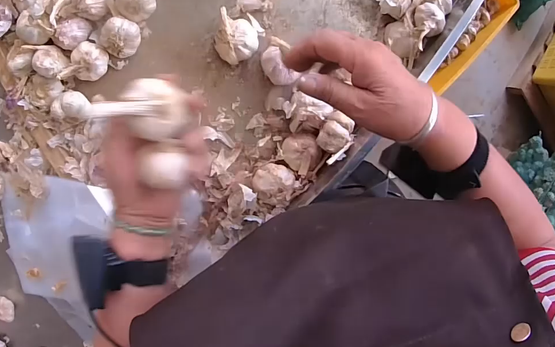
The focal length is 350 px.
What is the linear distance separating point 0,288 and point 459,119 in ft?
2.484

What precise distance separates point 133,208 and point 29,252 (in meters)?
0.302

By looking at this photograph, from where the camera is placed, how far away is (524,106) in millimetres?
1276

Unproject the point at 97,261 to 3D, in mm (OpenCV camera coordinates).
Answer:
(-159, 86, 284)

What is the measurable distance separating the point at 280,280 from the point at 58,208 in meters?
0.358

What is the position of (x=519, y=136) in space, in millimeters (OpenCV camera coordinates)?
(1147, -119, 1360)

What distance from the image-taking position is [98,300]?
0.282 meters

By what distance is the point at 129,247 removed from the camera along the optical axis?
0.307 m

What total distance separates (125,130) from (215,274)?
0.142 m

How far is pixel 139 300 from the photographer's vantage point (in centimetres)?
31.2

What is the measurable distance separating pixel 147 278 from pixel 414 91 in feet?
0.972

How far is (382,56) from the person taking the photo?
0.252m

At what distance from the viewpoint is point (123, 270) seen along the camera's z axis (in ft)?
0.991

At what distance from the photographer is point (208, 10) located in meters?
0.406

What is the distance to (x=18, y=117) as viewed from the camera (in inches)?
15.63

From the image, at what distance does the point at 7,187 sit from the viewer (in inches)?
16.52

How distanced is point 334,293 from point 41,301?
1.842 ft

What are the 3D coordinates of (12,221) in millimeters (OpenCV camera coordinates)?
(-403, 92, 430)
